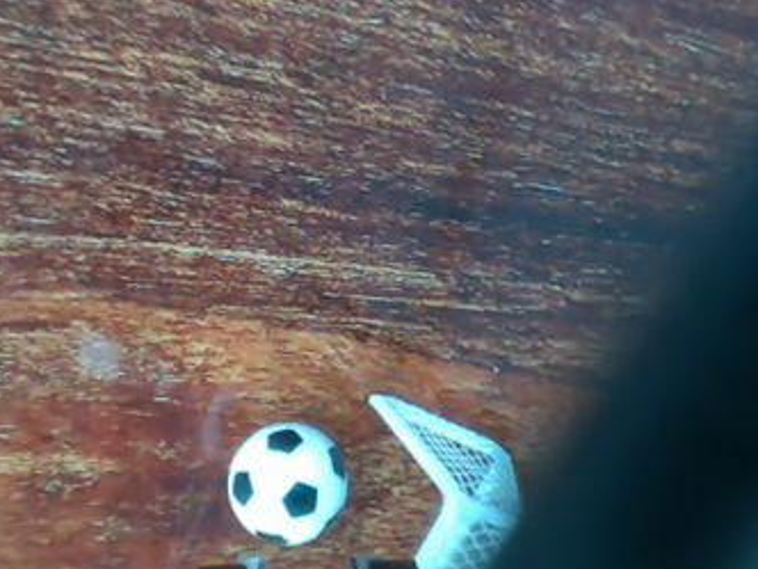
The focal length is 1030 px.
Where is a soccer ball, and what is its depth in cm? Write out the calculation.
Position in the image: (286, 471)
Opposite edges: (287, 423), (287, 545)
Size in pixels = 545 - 423 = 122 px
True size ≈ 3.5 cm
Depth = focal length · true size / size in pixels = 1030 · 3.5 / 122 = 29.5 cm
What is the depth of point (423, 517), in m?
0.356
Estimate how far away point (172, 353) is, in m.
0.303
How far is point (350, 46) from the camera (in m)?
0.288
